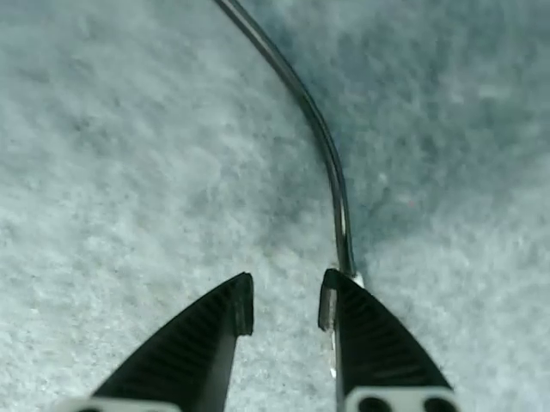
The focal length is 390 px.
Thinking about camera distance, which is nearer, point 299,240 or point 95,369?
point 299,240

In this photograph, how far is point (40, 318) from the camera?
5.92 inches

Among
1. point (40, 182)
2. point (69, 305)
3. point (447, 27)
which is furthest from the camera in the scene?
point (69, 305)

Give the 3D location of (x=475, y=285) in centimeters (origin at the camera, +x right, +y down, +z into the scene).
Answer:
(7.0, 2.9, 14.2)

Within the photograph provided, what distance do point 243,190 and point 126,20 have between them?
5.8 cm

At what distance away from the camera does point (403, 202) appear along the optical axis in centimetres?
12.8

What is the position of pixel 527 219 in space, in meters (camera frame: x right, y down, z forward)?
(0.082, 0.004, 0.131)

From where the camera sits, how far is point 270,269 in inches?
5.45

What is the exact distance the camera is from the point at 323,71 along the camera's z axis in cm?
10.9

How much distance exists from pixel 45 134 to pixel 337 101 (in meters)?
0.090

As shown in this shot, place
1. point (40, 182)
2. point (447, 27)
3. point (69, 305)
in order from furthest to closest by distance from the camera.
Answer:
point (69, 305)
point (40, 182)
point (447, 27)

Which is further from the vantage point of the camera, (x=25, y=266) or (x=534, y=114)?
(x=25, y=266)

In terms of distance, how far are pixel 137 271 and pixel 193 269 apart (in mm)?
21

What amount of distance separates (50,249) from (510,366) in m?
0.184

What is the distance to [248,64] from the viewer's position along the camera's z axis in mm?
110

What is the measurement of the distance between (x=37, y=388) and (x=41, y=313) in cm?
4.3

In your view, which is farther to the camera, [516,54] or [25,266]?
[25,266]

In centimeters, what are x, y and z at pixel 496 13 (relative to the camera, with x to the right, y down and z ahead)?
(5.7, -5.2, 10.4)

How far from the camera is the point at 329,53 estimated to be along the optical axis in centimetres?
10.7

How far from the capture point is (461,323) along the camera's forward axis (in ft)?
0.490

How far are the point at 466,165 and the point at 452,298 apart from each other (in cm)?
5.2

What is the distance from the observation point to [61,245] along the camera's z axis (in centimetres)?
13.7

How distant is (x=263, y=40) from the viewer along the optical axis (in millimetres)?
106
